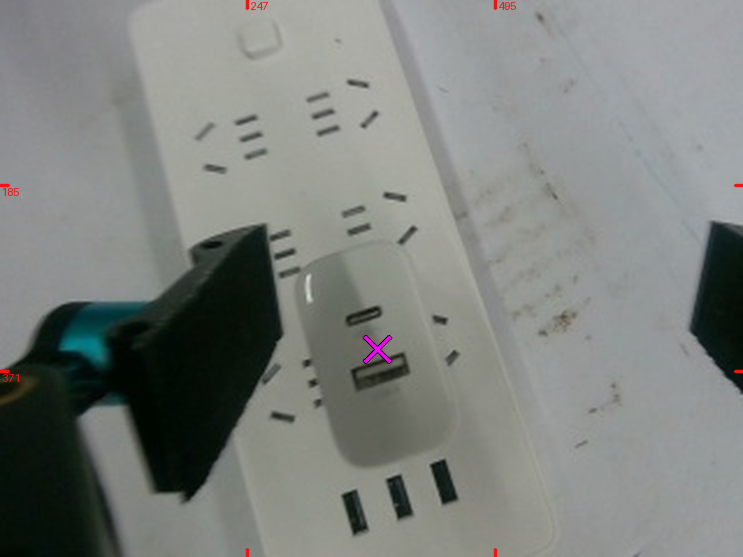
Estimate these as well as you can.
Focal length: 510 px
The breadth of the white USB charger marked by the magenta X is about 0.037 meters.
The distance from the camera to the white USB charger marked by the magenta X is 0.157 meters.
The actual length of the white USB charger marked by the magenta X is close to 0.068 meters.
